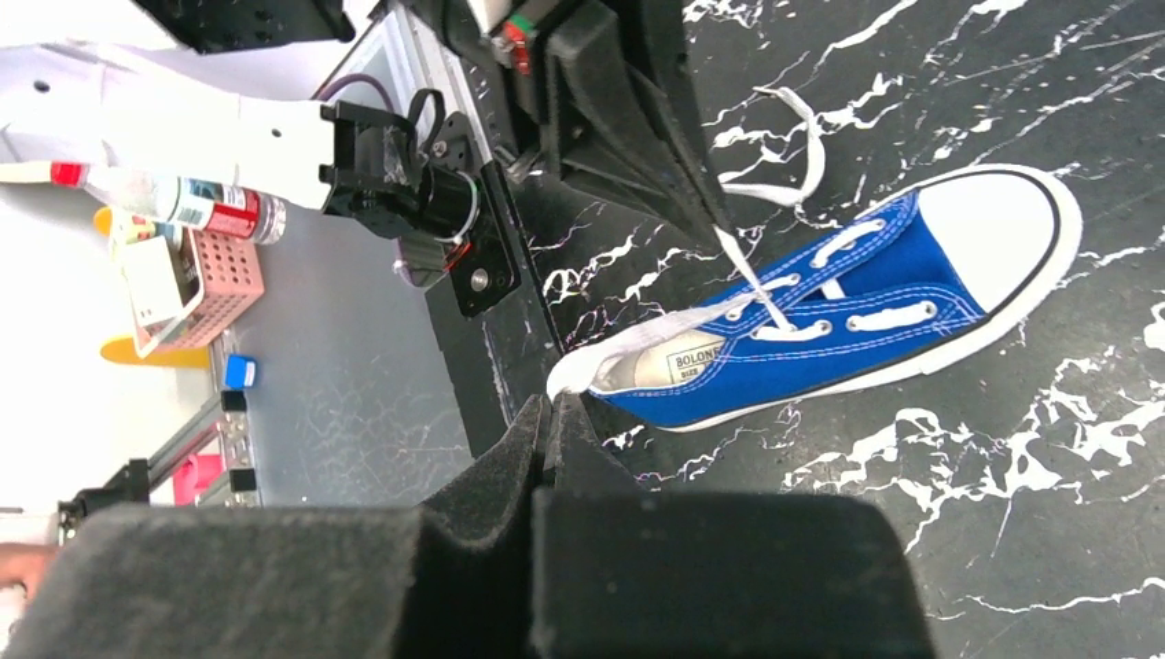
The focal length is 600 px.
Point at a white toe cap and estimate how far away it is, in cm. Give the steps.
Location: (988, 212)
Opposite edges: (966, 176), (1029, 276)
Apparent size = √((1029 - 966)² + (276 - 176)²) = 118 px
Real size ≈ 5.6 cm
Depth = focal length × real size / apparent size = 600 × 5.6 / 118 = 28.5 cm
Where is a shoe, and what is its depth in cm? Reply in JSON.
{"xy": [911, 287], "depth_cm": 29.1}
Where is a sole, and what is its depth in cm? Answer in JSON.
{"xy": [928, 363], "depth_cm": 30.4}
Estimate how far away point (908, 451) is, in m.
0.323
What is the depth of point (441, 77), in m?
0.602
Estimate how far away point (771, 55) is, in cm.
39.4
